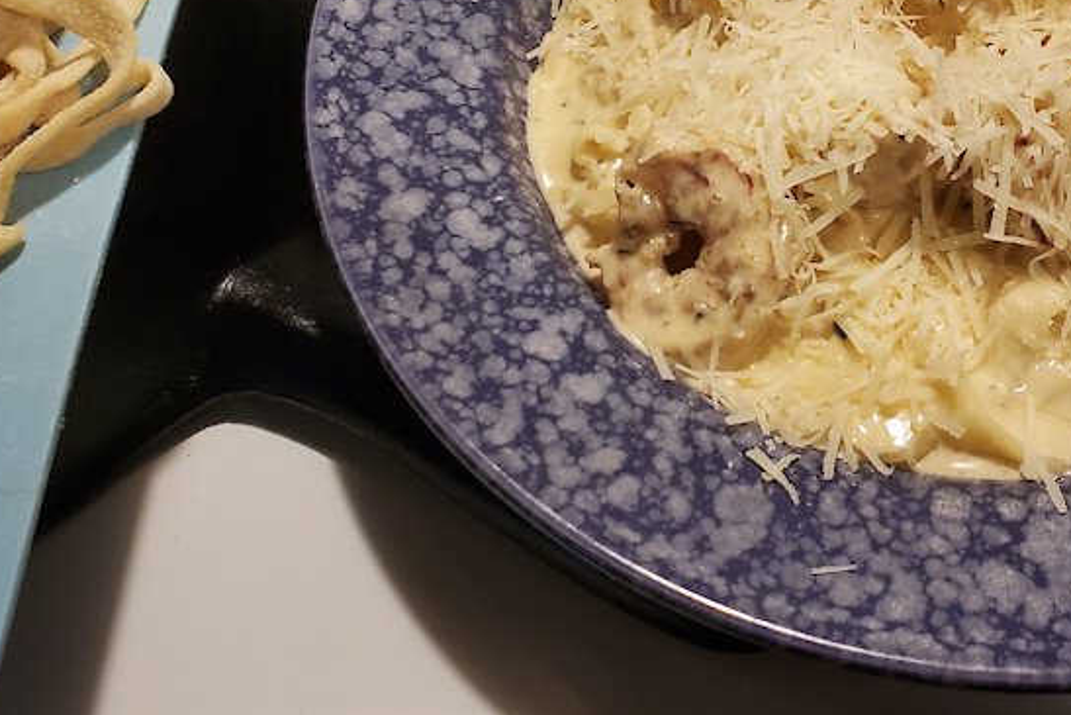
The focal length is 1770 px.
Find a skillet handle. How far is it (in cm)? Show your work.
Pixel: (357, 404)
Opposite edges: (216, 292), (752, 649)
Apparent span = sqrt((752 - 216)**2 + (649 - 292)**2) = 644 px
Real span ~ 14.0 cm
Depth = focal length * real span / apparent span = 1770 * 14.0 / 644 = 38.5 cm
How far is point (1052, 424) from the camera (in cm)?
34.3
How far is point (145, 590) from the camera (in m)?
0.367
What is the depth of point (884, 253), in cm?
36.8
